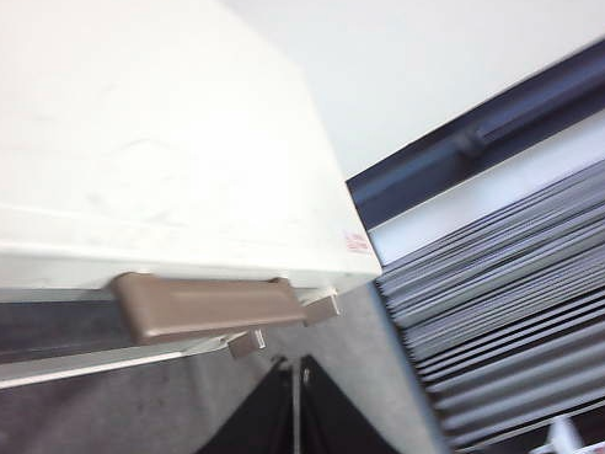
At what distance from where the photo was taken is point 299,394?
115mm

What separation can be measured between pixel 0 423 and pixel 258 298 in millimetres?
192

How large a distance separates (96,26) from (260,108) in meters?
0.143

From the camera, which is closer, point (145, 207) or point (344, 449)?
point (344, 449)

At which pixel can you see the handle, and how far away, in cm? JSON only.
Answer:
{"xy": [208, 304], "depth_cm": 24.3}

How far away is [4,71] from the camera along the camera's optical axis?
181mm

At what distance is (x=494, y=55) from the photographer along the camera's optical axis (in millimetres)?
1254

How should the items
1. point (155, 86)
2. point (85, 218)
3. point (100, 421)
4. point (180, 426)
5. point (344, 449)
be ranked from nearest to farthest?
point (344, 449) < point (85, 218) < point (155, 86) < point (100, 421) < point (180, 426)

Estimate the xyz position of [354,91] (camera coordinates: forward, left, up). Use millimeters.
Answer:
(1198, -111, 288)

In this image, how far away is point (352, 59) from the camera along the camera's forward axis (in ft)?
3.578

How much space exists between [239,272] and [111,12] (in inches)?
5.22

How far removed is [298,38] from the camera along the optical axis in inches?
38.39

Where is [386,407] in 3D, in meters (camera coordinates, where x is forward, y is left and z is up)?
(0.878, -0.133, -0.286)

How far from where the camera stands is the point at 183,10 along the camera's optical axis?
0.332m

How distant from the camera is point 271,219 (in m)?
0.308

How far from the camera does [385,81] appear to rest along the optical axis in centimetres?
119.7

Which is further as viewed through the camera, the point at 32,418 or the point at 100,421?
the point at 100,421

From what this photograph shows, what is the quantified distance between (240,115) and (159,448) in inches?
10.83
